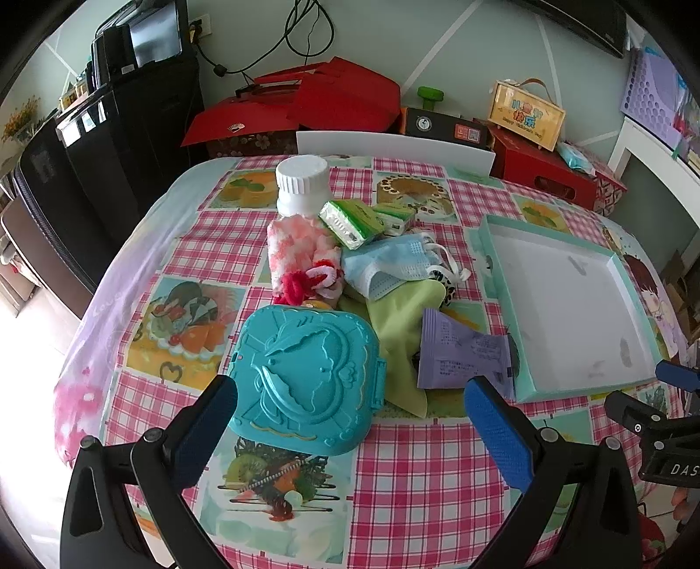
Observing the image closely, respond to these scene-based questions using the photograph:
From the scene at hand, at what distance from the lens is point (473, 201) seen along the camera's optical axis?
36.5 cm

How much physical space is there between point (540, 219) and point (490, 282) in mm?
214

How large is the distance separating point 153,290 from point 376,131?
0.458m

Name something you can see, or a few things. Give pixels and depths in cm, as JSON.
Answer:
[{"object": "teal case", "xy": [306, 377], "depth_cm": 12.6}]

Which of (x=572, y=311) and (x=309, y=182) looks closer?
(x=309, y=182)

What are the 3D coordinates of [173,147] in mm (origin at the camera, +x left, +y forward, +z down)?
(440, 486, -386)

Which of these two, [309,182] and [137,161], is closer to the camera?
[309,182]

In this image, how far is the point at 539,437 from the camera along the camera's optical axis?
0.196ft

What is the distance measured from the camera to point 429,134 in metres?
0.424

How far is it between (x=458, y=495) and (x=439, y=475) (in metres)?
0.024

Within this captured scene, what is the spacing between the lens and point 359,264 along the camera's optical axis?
8.68 inches

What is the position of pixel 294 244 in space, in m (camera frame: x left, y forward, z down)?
(0.045, 0.213, -0.046)

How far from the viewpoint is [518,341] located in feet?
0.647

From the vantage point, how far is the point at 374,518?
14.5 centimetres

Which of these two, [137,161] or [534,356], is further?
[137,161]

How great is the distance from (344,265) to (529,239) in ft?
0.904

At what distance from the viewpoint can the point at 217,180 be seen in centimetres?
38.9

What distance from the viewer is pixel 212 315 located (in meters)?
0.242
